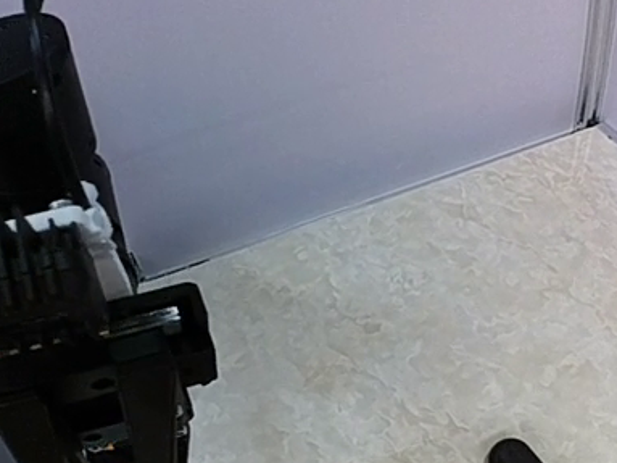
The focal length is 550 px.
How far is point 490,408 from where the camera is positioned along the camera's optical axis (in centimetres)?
47.5

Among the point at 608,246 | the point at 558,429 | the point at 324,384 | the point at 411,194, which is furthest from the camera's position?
the point at 411,194

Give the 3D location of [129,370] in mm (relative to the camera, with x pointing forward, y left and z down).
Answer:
(173, 59, 46)

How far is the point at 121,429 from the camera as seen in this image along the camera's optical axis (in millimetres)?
207

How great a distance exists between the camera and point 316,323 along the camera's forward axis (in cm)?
57.9

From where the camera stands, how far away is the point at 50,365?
0.552ft

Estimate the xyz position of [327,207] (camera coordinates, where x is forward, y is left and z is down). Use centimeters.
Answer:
(75.4, -2.6, -3.3)

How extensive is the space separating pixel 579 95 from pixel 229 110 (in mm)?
558

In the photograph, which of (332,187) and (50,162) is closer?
(50,162)

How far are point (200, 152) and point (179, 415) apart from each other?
0.49 meters

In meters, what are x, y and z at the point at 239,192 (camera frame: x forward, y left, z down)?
(0.687, 0.087, -0.049)

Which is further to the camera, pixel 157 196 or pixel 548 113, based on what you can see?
pixel 548 113

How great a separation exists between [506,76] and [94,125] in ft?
1.78

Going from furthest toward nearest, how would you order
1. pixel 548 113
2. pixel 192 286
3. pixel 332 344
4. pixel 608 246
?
pixel 548 113, pixel 608 246, pixel 332 344, pixel 192 286

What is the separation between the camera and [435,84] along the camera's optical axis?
68.5cm

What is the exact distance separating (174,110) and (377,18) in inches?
10.03

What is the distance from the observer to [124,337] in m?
0.18

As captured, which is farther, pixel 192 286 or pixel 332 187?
pixel 332 187

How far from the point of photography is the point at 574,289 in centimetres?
55.7

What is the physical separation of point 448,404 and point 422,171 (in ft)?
1.24

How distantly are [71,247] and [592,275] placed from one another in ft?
1.92

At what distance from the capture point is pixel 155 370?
17.5 cm

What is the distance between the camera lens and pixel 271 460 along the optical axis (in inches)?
18.44
